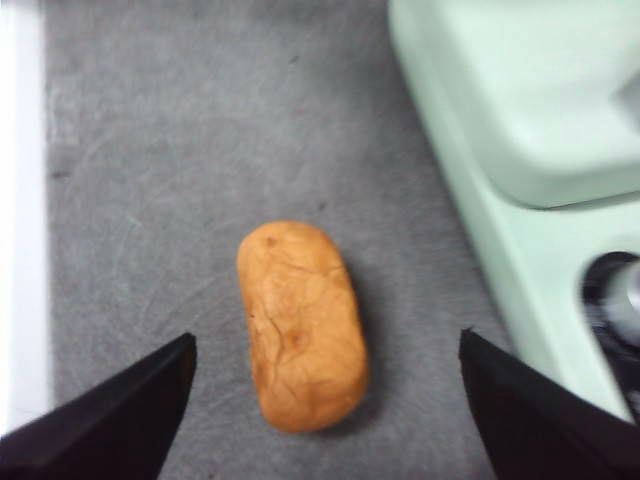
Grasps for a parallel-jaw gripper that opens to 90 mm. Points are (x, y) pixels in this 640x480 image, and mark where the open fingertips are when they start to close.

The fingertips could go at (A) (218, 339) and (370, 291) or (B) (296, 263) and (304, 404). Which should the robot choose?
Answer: A

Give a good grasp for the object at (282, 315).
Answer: [[224, 339], [370, 311]]

